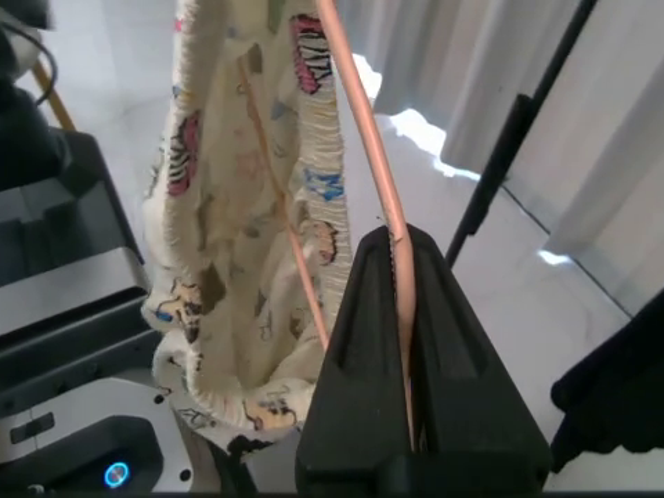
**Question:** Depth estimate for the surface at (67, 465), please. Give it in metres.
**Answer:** approximately 0.323 m

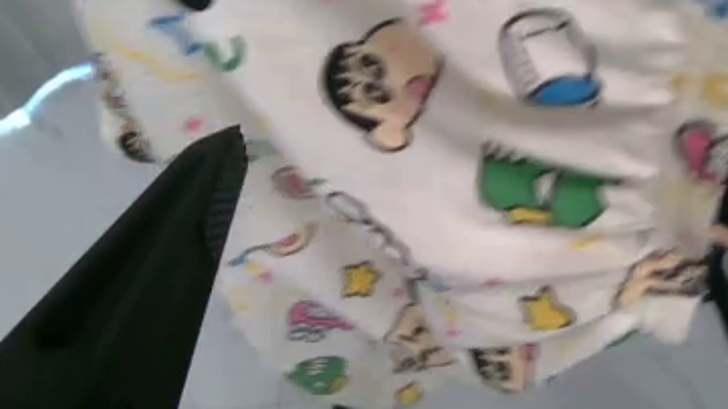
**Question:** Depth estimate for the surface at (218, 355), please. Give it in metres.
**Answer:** approximately 1.244 m

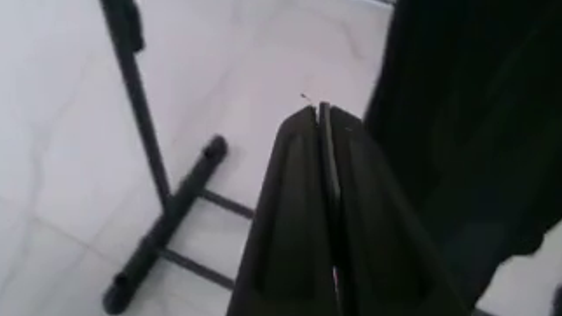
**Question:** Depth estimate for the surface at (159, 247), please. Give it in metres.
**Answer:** approximately 1.052 m

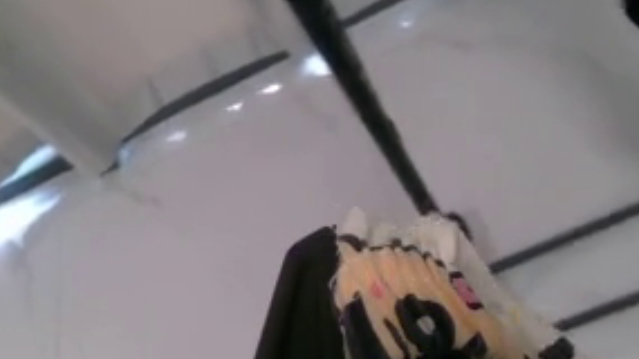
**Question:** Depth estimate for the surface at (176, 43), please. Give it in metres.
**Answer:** approximately 1.652 m

